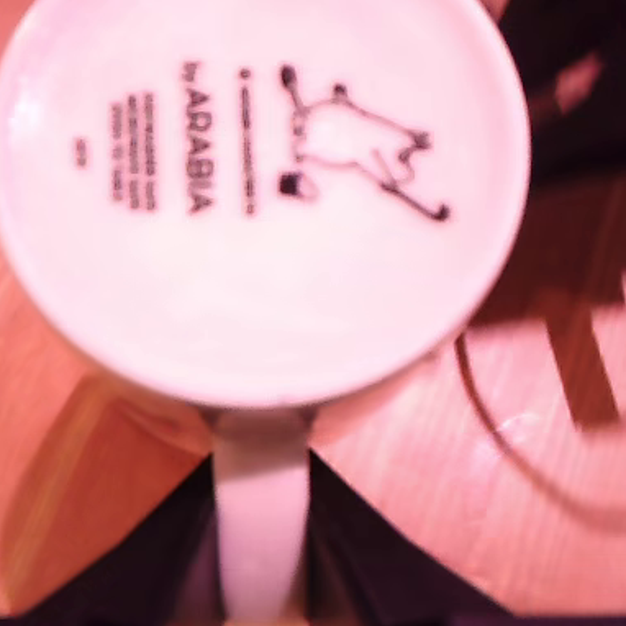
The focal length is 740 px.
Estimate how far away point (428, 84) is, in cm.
10.0
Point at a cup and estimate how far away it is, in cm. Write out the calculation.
Position in the image: (259, 141)
Opposite edges: (82, 351), (519, 80)
Size in the image = sqrt((519 - 82)**2 + (351 - 80)**2) = 514 px
Actual size ~ 6.7 cm
Distance from the camera = focal length * actual size / size in the image = 740 * 6.7 / 514 = 9.6 cm
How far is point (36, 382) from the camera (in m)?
0.27
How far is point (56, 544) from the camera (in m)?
0.25
